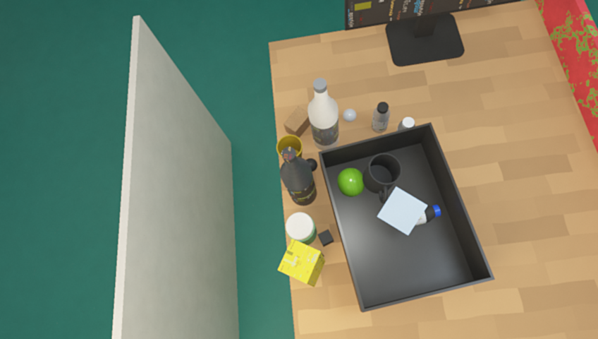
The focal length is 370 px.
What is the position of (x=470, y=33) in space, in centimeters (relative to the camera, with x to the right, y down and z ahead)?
(54.0, -42.7, 116.9)

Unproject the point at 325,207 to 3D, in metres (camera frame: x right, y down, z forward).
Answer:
(0.074, 0.107, 1.037)

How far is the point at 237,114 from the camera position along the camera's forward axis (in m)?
2.026

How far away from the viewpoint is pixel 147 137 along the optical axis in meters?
1.038

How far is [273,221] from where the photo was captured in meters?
1.804

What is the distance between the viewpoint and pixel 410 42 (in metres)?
1.173

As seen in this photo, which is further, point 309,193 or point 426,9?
point 426,9

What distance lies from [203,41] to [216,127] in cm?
77.0

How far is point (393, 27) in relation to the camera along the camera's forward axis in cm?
119.8

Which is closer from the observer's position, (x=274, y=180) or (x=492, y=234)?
(x=492, y=234)

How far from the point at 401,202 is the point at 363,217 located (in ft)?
0.434

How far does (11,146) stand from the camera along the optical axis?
2129mm

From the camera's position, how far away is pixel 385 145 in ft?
3.331

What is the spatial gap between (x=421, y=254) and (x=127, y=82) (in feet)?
6.384

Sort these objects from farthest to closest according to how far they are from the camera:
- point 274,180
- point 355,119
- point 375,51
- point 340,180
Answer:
point 274,180 → point 375,51 → point 355,119 → point 340,180

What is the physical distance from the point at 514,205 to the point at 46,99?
246.5 centimetres

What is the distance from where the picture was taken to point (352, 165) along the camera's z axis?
106.6 centimetres

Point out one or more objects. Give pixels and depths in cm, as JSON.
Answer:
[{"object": "box", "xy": [302, 263], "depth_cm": 79.1}, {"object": "bottle", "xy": [324, 117], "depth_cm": 90.8}, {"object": "tile", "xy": [402, 210], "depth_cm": 91.9}, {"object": "mug", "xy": [383, 173], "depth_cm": 98.5}]
